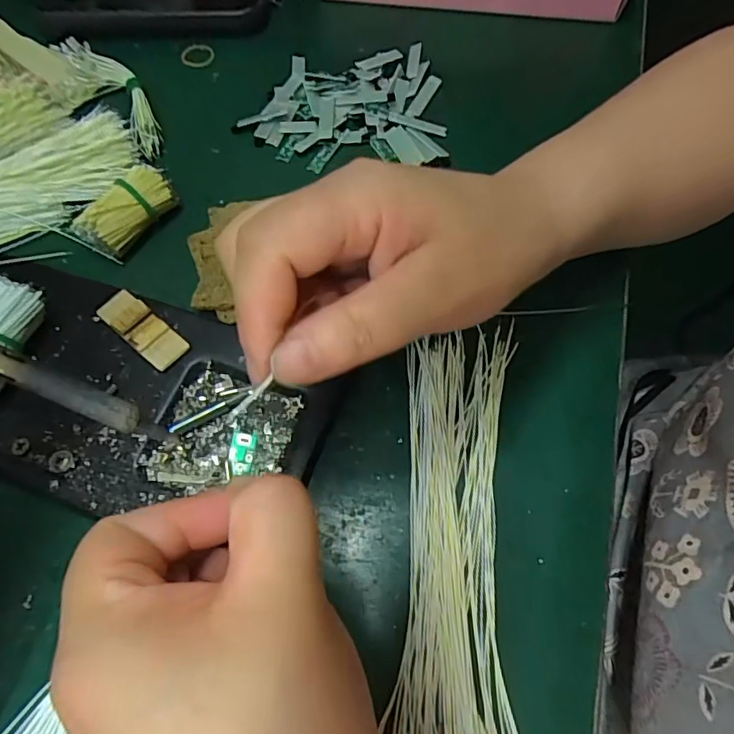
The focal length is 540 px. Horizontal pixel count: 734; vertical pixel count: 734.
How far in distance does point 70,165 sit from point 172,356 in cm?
14.5

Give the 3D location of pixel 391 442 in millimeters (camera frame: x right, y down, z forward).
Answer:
(11, 34, 240)

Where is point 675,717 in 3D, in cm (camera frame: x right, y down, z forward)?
(10.2, 11.6, 17.7)

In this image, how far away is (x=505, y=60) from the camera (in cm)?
41.0

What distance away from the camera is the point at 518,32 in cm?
39.1

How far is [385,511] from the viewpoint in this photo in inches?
8.88

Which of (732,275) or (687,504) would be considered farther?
(732,275)

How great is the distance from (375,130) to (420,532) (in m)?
0.238

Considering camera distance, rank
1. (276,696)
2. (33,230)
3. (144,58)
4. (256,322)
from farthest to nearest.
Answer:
(144,58)
(33,230)
(256,322)
(276,696)

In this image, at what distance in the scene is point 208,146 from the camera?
0.332 meters

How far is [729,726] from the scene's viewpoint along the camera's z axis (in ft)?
0.525

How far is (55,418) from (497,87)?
396 millimetres

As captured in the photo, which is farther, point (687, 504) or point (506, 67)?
point (506, 67)

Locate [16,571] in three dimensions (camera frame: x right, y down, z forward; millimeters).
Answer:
(-147, 85, 224)

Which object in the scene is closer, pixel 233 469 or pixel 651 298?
pixel 233 469

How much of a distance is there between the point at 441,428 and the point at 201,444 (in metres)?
0.106

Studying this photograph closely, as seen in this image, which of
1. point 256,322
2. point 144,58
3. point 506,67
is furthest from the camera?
point 506,67

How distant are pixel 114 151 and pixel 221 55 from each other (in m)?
0.120

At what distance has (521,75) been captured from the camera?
0.419 m

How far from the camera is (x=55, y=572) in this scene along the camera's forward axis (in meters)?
0.223

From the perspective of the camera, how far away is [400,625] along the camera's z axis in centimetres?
20.6

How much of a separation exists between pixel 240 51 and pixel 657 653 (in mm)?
411

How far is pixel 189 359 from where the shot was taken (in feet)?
0.823
